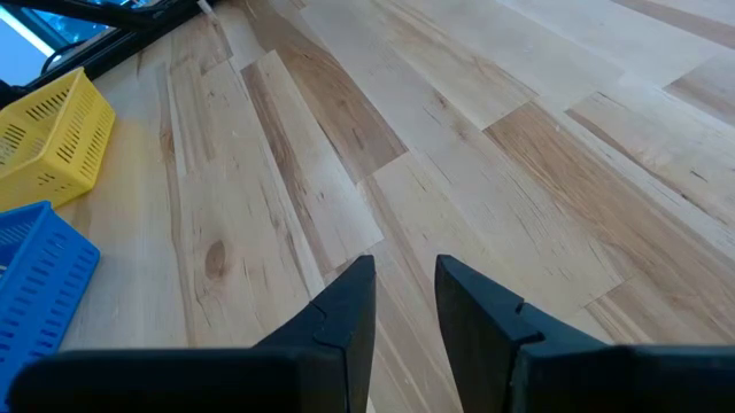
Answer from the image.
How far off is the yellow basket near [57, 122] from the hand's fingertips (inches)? 16.0 in.
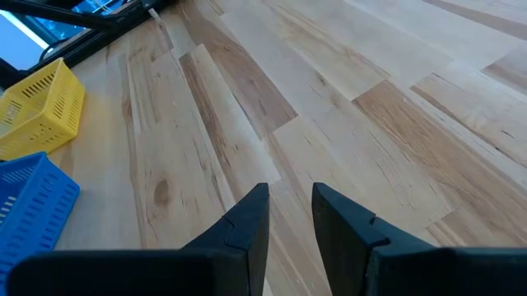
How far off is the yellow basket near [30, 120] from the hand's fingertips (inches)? 14.8 in.
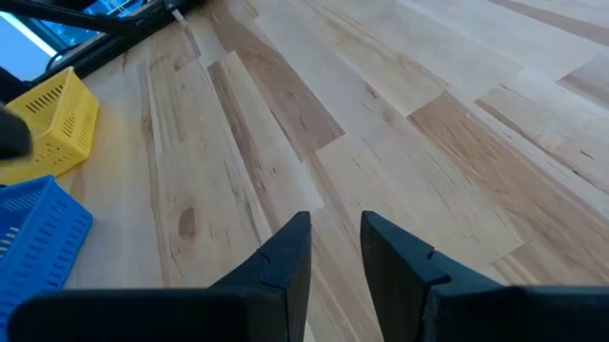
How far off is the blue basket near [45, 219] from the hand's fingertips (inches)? 11.1 in.
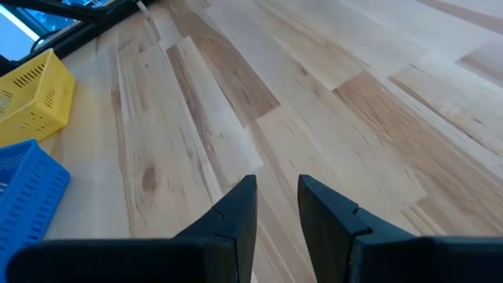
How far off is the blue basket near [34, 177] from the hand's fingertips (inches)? 11.3 in.
